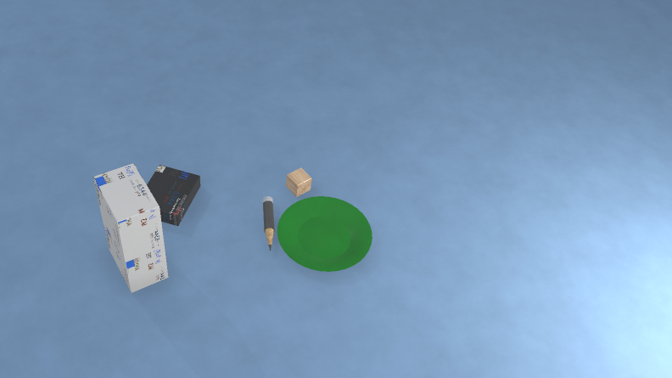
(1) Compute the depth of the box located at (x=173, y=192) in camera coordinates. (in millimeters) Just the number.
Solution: 1191
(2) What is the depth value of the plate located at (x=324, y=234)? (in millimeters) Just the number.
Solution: 1199
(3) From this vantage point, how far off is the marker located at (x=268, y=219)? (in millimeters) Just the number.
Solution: 1189
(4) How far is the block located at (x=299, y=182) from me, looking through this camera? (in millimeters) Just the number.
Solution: 1236
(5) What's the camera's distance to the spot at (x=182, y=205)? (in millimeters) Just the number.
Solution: 1175
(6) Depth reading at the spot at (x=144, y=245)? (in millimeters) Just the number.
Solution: 1017
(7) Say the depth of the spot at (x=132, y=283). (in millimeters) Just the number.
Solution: 1065
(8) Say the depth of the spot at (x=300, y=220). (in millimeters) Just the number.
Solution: 1210
